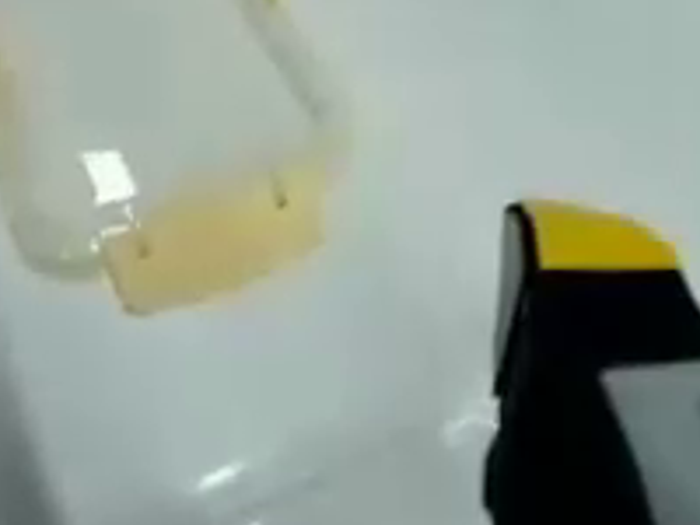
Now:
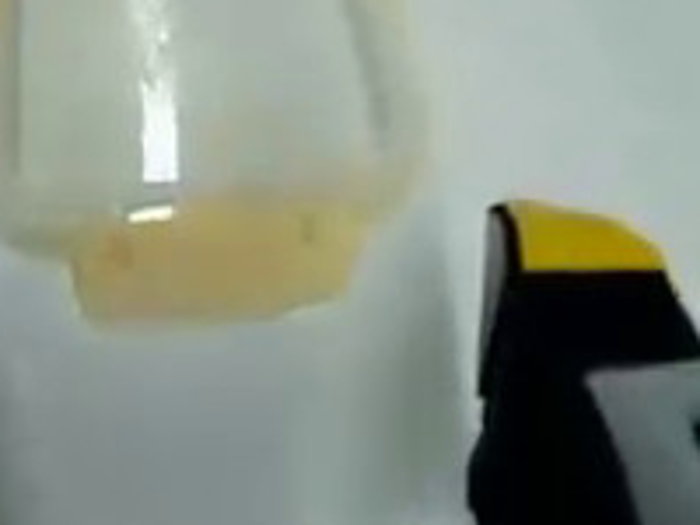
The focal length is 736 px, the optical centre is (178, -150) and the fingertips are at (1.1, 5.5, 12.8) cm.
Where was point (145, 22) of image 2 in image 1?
[109, 89]
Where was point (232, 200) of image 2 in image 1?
[211, 182]
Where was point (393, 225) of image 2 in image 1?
[348, 179]
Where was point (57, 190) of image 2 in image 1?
[76, 221]
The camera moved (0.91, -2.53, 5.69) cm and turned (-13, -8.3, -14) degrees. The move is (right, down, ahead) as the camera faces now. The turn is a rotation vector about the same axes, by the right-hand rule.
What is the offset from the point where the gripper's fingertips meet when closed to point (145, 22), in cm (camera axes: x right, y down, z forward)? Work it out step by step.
Match in image 1: (109, 89)
Lens distortion: small
With the camera's turn undone = (109, 89) rotated by (13, 8.3, 14) degrees = (183, -95)
Disparity in y = -95 - 22 = -117 px
Pixels from centre = -95 - (-150) = 55 px
Depth = (focal length * move down - pixels from centre * move ahead) / disparity = (736 * (-2.53) - 55 * 5.69) / (-117) = (-1862.08 - 312.95) / (-117) = -2175.03 / (-117) = 18.6 cm
Right of the camera = (x - centre x) * depth / focal length = (145 - 178) * 18.6 / 736 = -0.8 cm
Down from the camera = (y - centre y) * depth / focal length = (22 - (-150)) * 18.6 / 736 = 4.3 cm
Offset = (right, down, depth) - fingertips = (-0.8, 4.3, 18.6) - (1.1, 5.5, 12.8) = (-1.9, -1.2, 5.8) cm
Would the fingertips close on that exact spot? no
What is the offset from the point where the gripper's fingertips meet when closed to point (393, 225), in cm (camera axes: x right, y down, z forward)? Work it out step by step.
Match in image 1: (348, 179)
Lens distortion: large, but it mostly cancels out here
With the camera's turn undone = (348, 179) rotated by (13, 8.3, 14) degrees = (383, 45)
Disparity in y = 45 - 225 = -180 px
Pixels from centre = 45 - (-150) = 195 px
Depth = (focal length * move down - pixels from centre * move ahead) / disparity = (736 * (-2.53) - 195 * 5.69) / (-180) = (-1862.08 - 1109.55) / (-180) = -2971.63 / (-180) = 16.5 cm
Right of the camera: about 5.5 cm
Down from the camera: about 9.6 cm
Offset = (right, down, depth) - fingertips = (5.5, 9.6, 16.5) - (1.1, 5.5, 12.8) = (4.4, 4.1, 3.7) cm
Would the fingertips close on that exact spot? no
